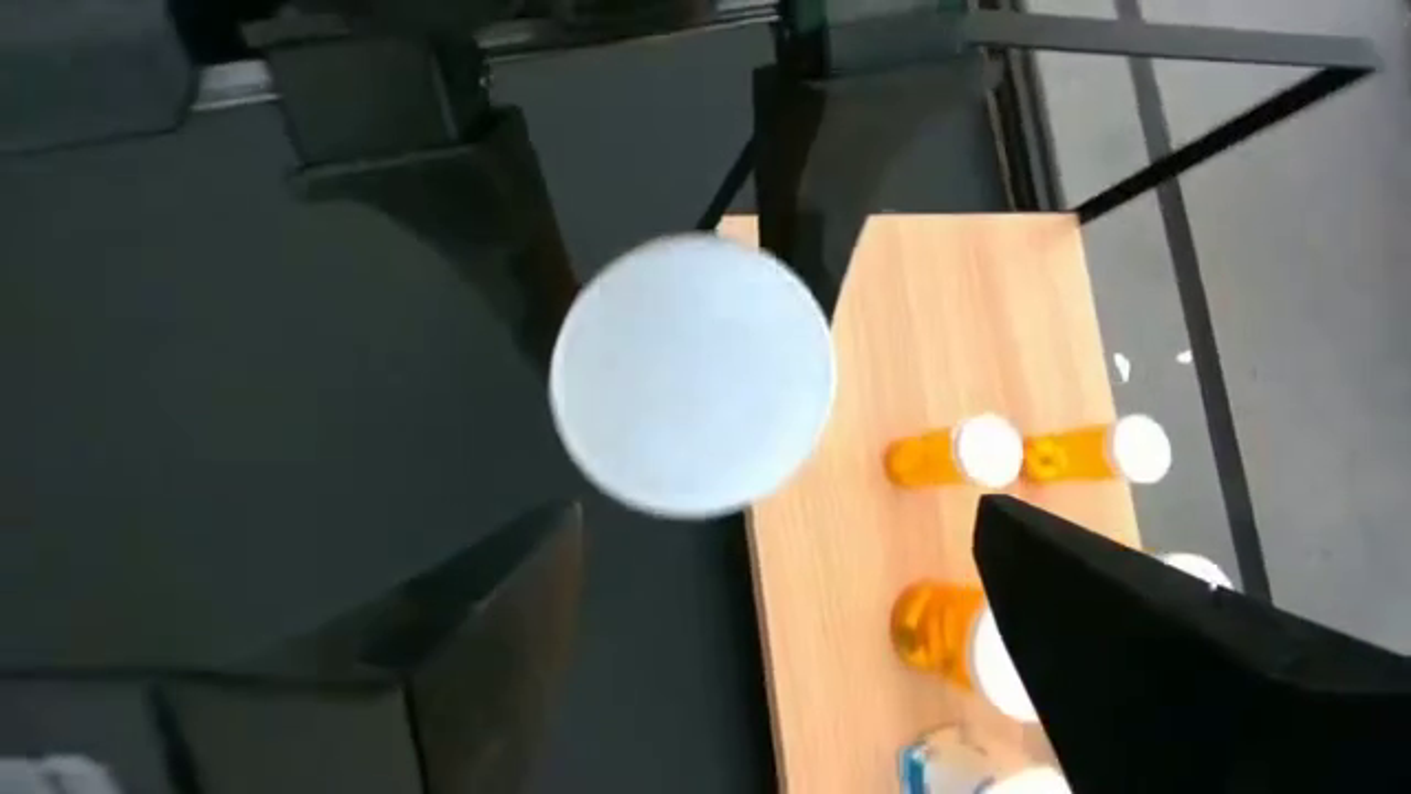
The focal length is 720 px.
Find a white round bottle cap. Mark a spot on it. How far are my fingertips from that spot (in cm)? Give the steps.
Where the fingertips would meet: pixel (778, 521), depth ≈ 10.9 cm
White round bottle cap: pixel (693, 349), depth ≈ 10.9 cm
Ahead = object depth - fingertip depth = 10.9 - 10.9 = 0.0 cm
Right of the fingertips ≈ -1.3 cm
Down from the fingertips ≈ -2.6 cm
Distance = √(ahead² + right² + down²) = √(0.0² + (-1.3)² + (-2.6)²) = 2.9 cm
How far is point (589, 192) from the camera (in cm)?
35.0
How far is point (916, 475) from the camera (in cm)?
30.0
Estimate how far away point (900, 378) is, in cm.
32.6
